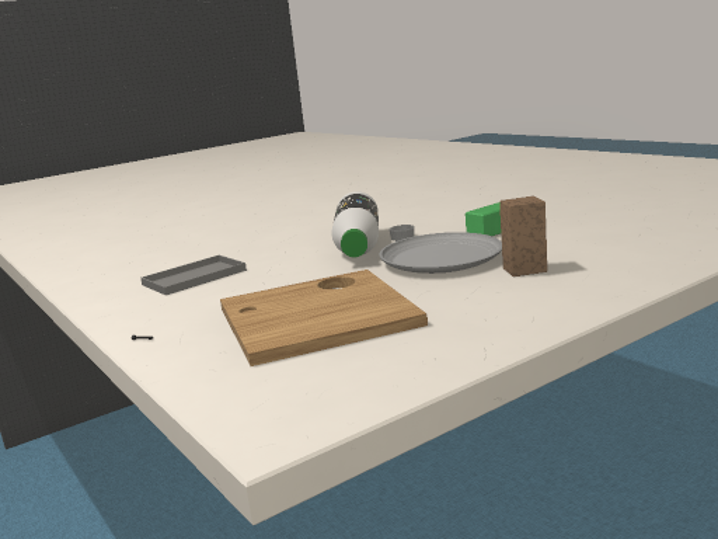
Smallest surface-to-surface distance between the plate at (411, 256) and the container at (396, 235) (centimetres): 3.3
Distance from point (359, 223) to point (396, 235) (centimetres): 8.9
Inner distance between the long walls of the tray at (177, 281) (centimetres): 6.0
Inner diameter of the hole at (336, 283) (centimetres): 3.9
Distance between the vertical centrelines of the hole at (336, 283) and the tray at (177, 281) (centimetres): 20.3
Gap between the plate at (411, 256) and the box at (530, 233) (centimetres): 1.3
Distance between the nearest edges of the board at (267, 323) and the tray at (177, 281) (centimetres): 9.8
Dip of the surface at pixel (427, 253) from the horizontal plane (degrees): 1
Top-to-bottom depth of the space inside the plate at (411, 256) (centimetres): 1.0
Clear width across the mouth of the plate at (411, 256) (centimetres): 13.1
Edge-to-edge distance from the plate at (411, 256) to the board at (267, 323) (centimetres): 2.5
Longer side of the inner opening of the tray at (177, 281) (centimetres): 10.0
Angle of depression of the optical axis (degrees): 17
